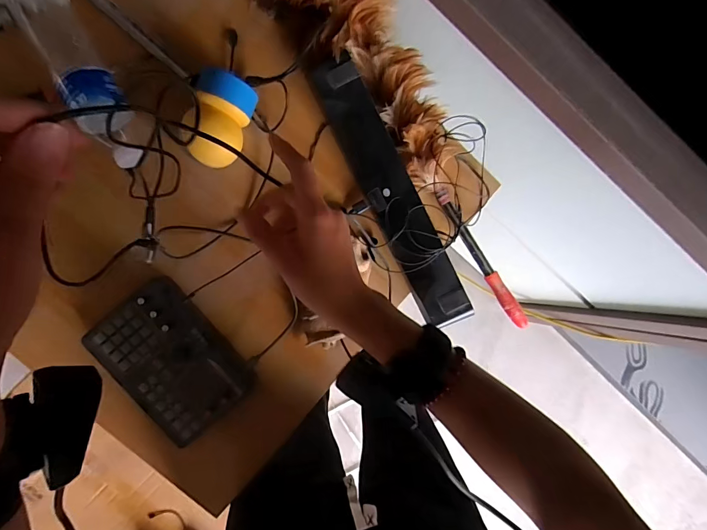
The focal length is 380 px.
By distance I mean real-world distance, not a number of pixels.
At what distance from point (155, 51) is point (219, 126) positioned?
14.2cm

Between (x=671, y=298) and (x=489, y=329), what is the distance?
2.209ft

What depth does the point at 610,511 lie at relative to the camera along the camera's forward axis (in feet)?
0.750

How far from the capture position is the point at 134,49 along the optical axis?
0.463 metres

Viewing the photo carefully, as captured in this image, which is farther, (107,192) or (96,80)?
(107,192)

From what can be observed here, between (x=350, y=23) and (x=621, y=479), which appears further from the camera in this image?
(x=621, y=479)

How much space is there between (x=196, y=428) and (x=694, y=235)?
0.703 meters

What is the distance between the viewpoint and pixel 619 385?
135.6 centimetres

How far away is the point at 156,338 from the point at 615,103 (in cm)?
65.2

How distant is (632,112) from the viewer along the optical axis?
505 millimetres

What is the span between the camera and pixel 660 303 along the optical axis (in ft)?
2.384

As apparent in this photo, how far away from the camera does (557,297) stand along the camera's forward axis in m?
1.014

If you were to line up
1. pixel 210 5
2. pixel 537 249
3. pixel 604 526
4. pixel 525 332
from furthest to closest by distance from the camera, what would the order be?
pixel 525 332, pixel 537 249, pixel 210 5, pixel 604 526

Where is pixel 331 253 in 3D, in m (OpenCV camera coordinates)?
(-0.016, -0.009, 0.274)

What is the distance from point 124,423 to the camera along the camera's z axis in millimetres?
477

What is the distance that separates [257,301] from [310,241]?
261 millimetres

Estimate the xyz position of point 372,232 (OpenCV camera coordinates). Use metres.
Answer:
(0.026, -0.047, 0.542)

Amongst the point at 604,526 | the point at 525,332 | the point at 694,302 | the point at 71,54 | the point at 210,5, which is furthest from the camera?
the point at 525,332

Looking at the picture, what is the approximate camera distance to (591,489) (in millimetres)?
238

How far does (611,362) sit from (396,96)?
137.0 centimetres

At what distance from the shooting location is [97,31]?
0.446 metres

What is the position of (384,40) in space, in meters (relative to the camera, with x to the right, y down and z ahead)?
(0.043, -0.319, 0.540)

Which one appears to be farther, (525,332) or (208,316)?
(525,332)
